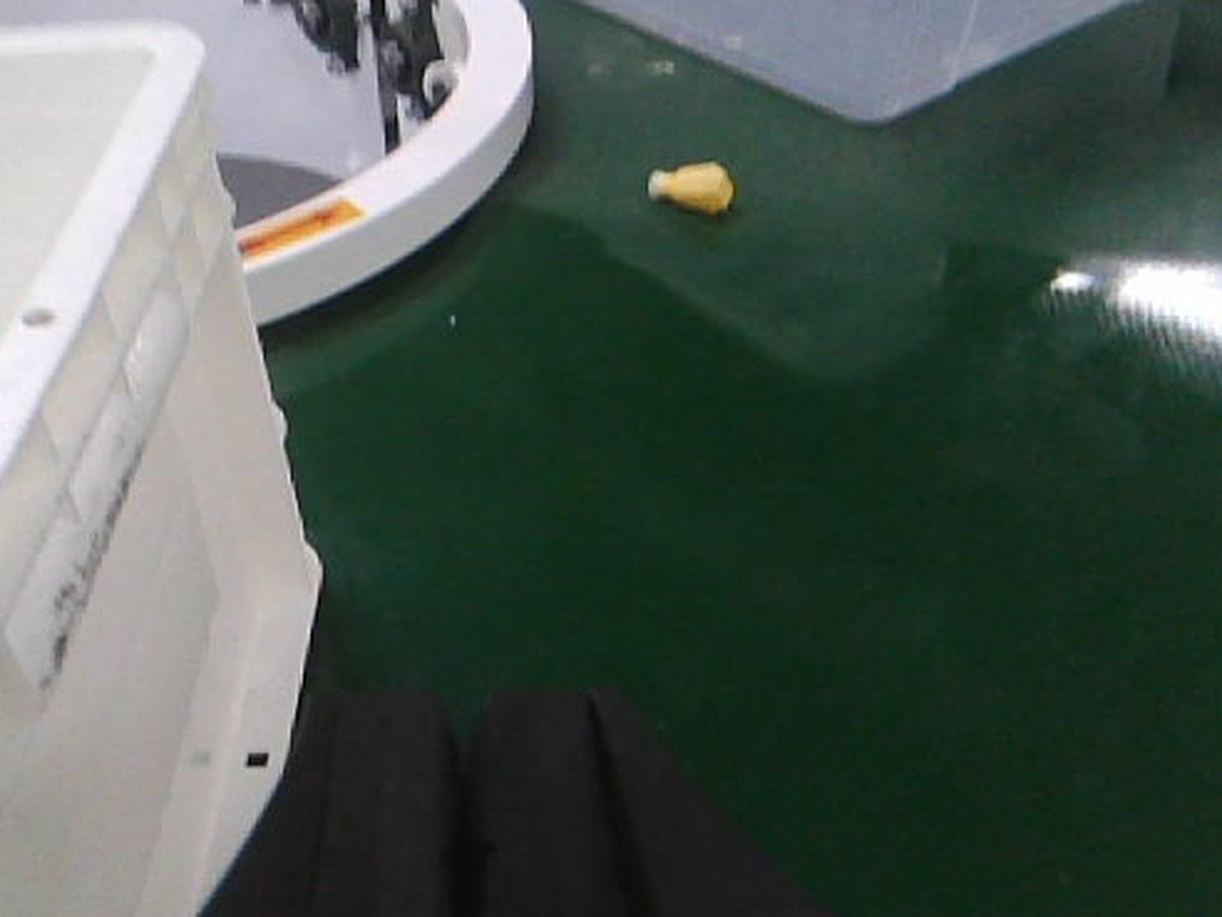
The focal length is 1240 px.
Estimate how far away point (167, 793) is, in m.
0.386
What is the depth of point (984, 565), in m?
0.461
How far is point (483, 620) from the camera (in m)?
0.460
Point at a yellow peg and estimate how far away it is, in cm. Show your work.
Pixel: (689, 190)
Edge pixels: (649, 187), (733, 187)
Apparent size = 733 - 649 = 84 px
Real size ≈ 4.5 cm
Distance from the camera = focal length × real size / apparent size = 1240 × 4.5 / 84 = 66.4 cm
